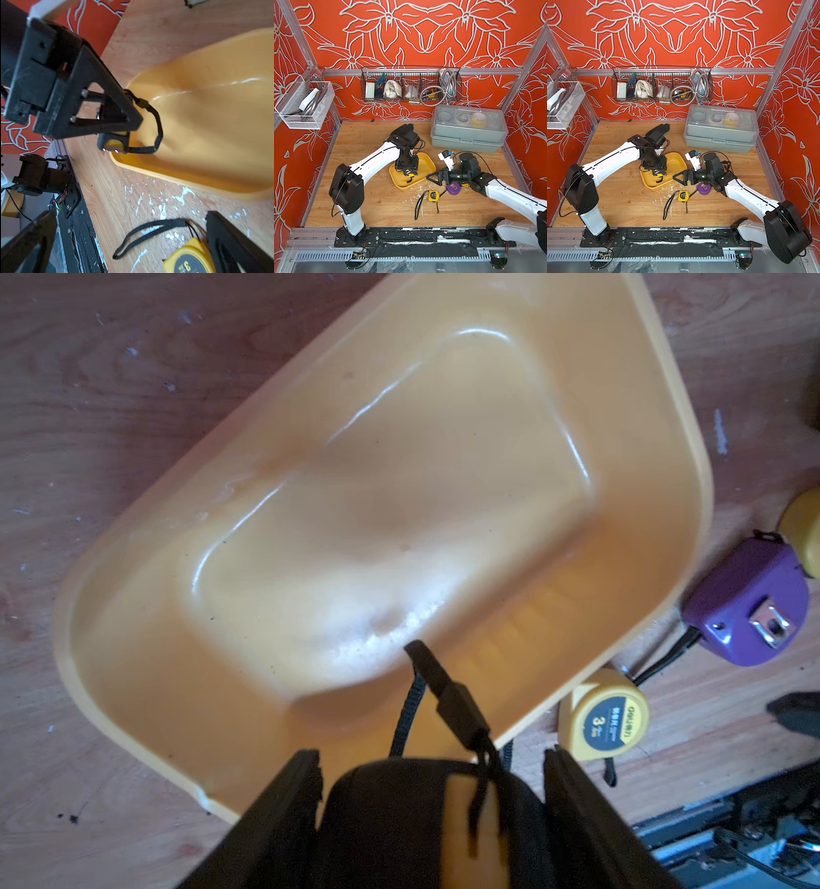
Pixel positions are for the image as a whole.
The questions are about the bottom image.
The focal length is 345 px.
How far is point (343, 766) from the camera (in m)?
0.196
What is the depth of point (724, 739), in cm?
29.5
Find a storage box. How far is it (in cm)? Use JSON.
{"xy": [142, 647], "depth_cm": 15.3}
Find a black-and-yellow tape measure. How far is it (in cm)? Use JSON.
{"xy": [409, 816], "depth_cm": 7.0}
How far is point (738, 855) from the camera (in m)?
0.335
